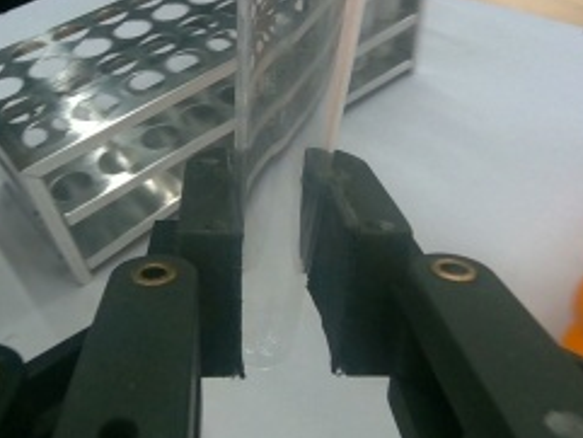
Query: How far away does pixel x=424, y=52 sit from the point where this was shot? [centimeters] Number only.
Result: 36.0
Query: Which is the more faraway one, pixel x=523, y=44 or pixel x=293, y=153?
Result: pixel x=523, y=44
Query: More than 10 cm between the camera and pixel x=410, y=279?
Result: no
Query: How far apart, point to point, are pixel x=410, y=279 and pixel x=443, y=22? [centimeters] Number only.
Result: 35.6
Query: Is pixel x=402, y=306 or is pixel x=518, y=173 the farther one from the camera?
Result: pixel x=518, y=173
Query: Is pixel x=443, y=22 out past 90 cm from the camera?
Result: no
